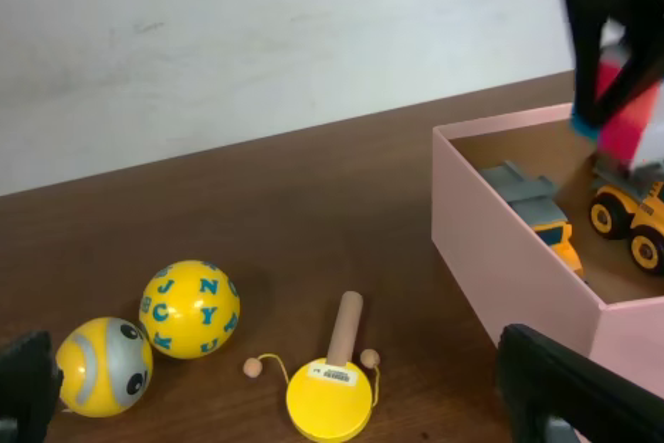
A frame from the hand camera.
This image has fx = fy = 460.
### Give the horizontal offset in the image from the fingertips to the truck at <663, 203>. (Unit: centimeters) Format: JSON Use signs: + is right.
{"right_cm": 24.9}

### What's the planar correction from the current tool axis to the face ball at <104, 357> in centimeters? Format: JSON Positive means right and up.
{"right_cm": -10.0, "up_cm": -12.9}

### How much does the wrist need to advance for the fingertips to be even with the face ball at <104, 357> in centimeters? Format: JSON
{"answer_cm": 12.1}

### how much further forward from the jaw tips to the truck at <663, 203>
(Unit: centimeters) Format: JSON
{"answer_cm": 19.1}

